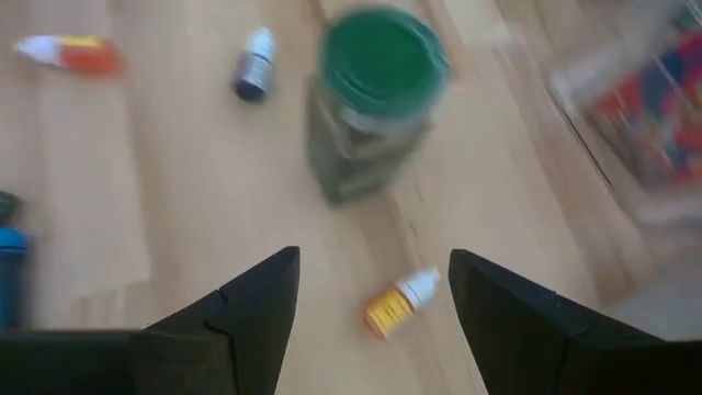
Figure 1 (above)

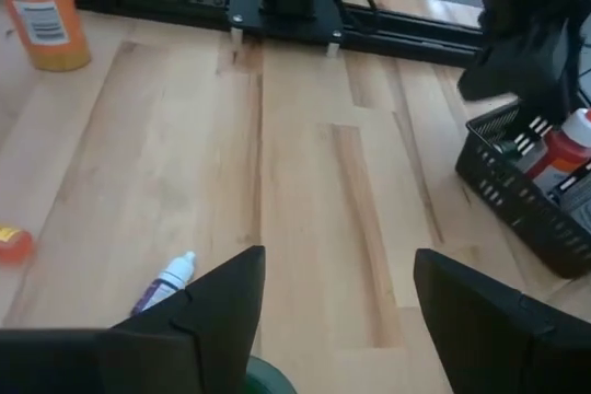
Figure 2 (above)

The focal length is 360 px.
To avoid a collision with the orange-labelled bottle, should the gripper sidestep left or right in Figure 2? right
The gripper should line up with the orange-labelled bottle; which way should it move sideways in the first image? left
